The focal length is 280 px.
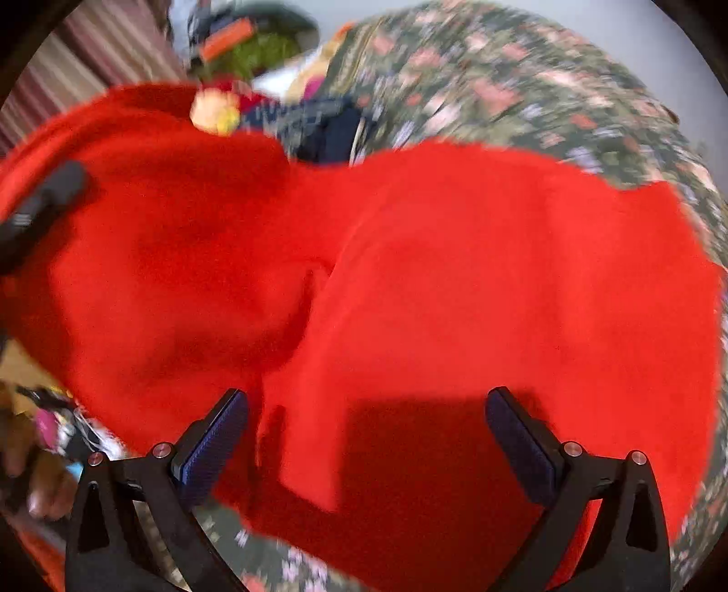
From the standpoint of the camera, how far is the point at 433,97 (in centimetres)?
23.7

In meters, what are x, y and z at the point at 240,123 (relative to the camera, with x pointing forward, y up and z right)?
(0.329, 0.281, -0.193)

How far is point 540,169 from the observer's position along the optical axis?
0.152 m

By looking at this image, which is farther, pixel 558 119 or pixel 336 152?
pixel 336 152

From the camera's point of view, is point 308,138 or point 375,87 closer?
point 308,138

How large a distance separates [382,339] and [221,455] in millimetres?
92

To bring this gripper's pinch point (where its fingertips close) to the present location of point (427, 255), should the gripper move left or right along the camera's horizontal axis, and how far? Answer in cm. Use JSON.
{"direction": "right", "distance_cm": 3.2}

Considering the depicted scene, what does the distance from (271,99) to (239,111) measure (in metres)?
0.084

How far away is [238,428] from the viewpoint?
97mm

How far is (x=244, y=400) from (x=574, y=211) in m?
0.214

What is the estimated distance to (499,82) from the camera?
0.192 meters

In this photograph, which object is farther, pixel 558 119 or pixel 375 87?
pixel 375 87

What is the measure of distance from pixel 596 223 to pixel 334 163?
26.5 centimetres

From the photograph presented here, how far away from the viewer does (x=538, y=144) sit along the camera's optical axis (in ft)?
0.536

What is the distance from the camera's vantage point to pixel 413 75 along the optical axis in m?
0.289

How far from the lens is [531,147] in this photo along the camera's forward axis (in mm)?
164

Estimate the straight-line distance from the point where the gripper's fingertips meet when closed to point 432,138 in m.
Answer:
0.188

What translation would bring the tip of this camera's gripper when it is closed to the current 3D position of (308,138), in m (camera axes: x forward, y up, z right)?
(0.154, 0.236, -0.070)

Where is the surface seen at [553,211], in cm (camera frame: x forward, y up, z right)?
(14.2, 6.1, 11.8)

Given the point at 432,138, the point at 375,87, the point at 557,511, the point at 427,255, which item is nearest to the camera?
the point at 557,511

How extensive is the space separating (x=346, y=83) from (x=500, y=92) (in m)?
0.318

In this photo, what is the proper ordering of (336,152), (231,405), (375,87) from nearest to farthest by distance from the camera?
(231,405) → (336,152) → (375,87)

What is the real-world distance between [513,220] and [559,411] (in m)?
0.112

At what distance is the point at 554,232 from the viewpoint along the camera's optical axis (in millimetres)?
138

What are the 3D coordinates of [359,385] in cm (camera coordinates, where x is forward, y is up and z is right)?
(13.5, -3.9, -0.4)

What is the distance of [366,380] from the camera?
0.135 meters

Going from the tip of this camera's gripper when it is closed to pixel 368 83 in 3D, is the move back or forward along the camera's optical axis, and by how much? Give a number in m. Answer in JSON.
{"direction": "forward", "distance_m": 0.233}
